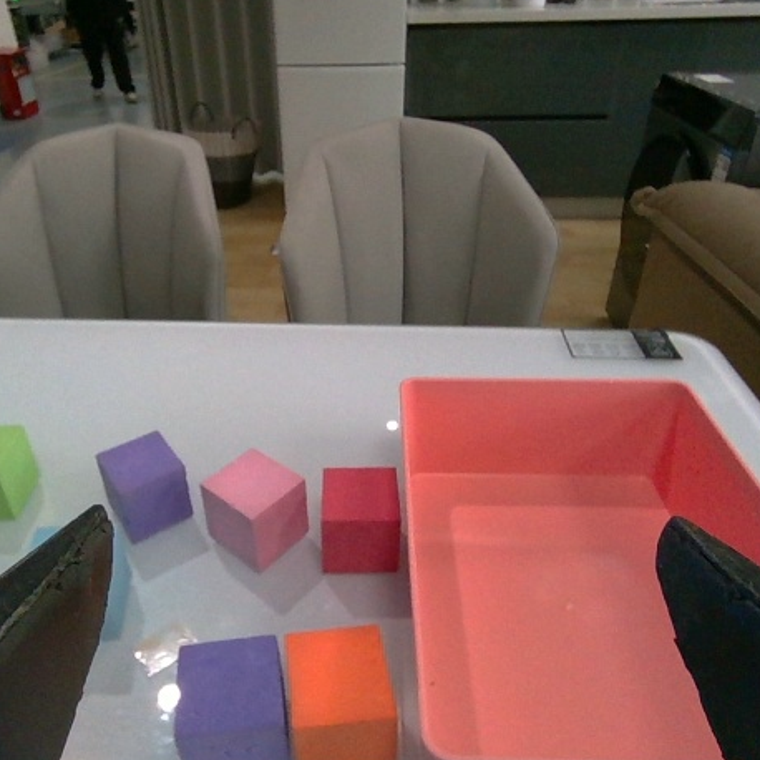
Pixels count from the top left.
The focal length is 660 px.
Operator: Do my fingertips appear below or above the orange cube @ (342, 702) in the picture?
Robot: Above.
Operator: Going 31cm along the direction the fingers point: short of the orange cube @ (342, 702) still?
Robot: Nope.
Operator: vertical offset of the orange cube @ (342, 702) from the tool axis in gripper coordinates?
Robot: Down 27.2cm.
